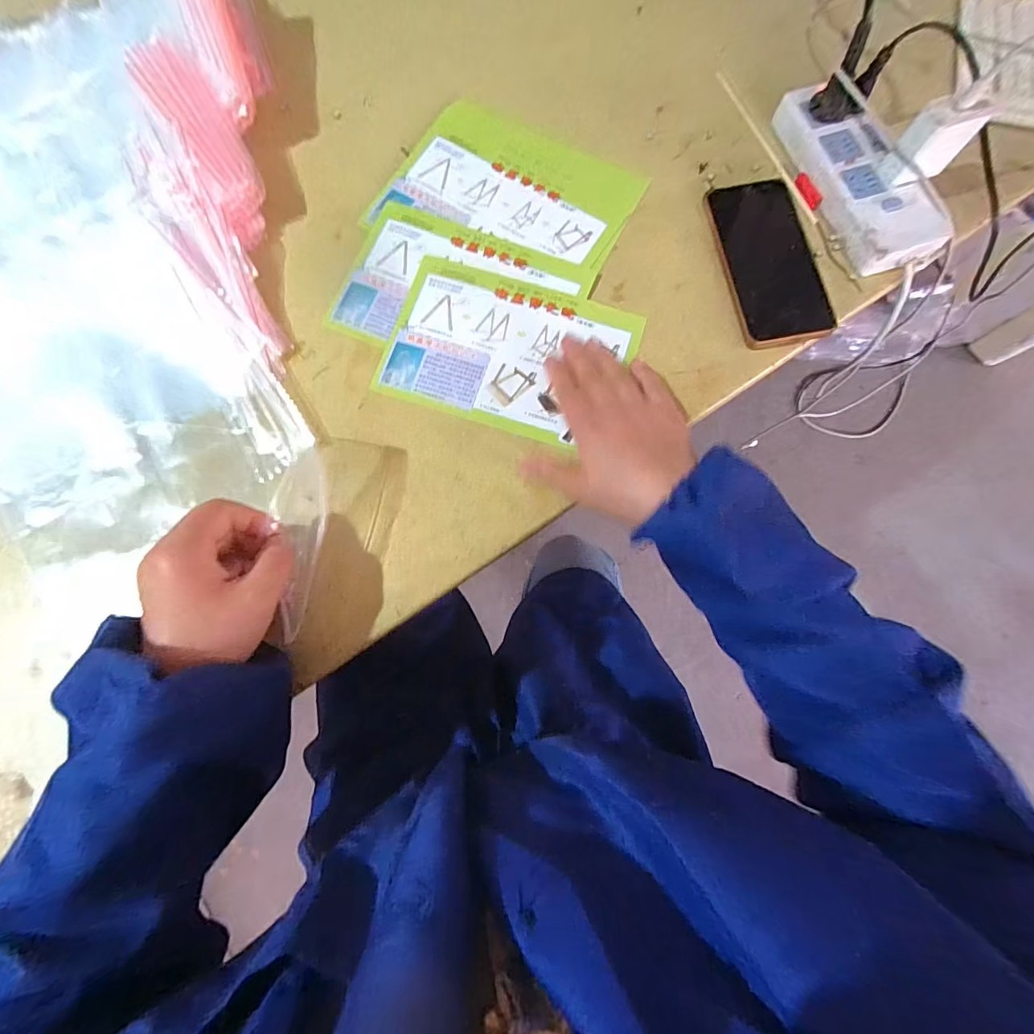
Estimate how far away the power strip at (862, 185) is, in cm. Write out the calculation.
Edge pixels: (796, 89), (913, 262)
Actual size ~ 19.2 cm
Size in pixels = sqrt((913 - 796)**2 + (262 - 89)**2) = 209 px
Focal length ~ 460 px
Depth = focal length * actual size / size in pixels = 460 * 19.2 / 209 = 42.3 cm
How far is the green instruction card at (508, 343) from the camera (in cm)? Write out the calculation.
Edge pixels: (413, 282), (635, 354)
Actual size ~ 20.2 cm
Size in pixels = sqrt((635 - 413)**2 + (354 - 282)**2) = 233 px
Depth = focal length * actual size / size in pixels = 460 * 20.2 / 233 = 39.9 cm
